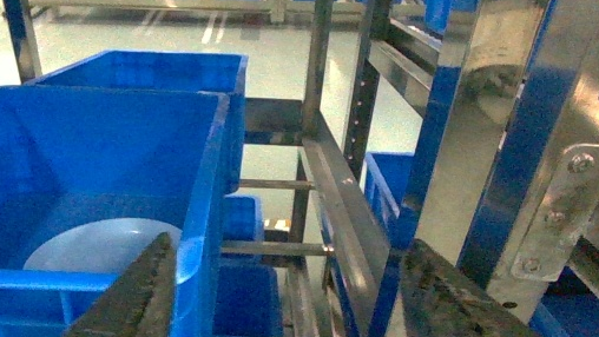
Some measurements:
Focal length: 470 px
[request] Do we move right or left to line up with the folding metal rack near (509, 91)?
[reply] Right.
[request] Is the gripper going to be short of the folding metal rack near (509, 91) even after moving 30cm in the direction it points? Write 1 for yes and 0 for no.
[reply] 0
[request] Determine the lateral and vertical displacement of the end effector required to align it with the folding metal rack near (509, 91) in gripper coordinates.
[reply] Right 14.8cm; down 4.4cm.
